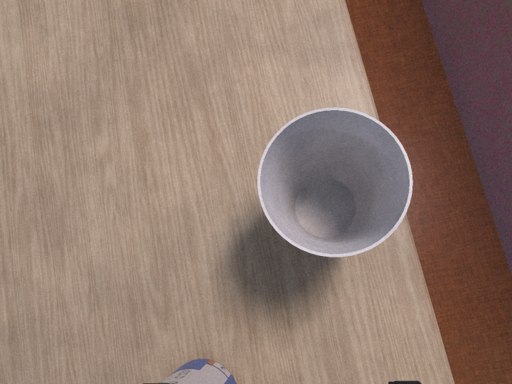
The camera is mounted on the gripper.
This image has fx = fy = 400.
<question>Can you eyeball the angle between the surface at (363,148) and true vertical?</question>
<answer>7 degrees</answer>
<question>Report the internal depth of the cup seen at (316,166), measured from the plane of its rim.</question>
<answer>10.1 centimetres</answer>
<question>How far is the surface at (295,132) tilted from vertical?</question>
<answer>4 degrees</answer>
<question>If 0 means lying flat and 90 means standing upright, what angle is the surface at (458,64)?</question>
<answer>90 degrees</answer>
